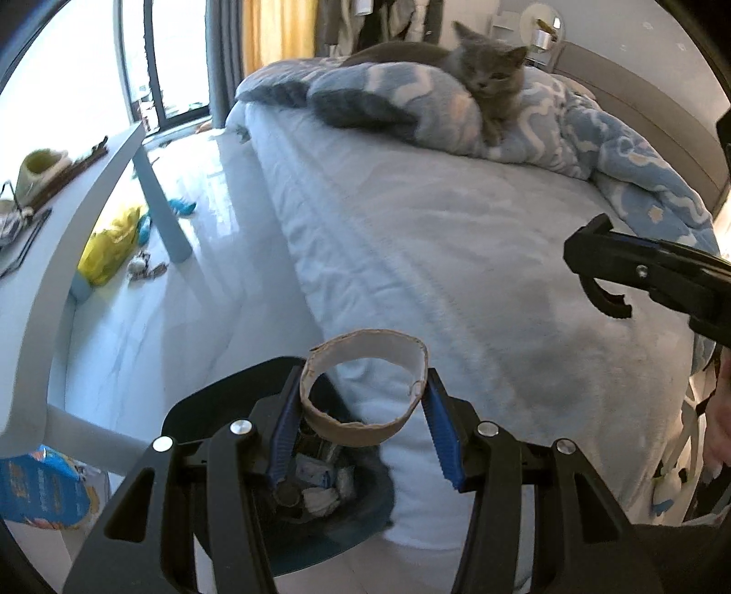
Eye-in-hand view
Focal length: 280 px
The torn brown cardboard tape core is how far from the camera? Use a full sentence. From the viewpoint of this photo, the torn brown cardboard tape core is 0.124 meters away.
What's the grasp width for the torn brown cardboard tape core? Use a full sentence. To grasp the torn brown cardboard tape core, the gripper must open about 0.049 meters.
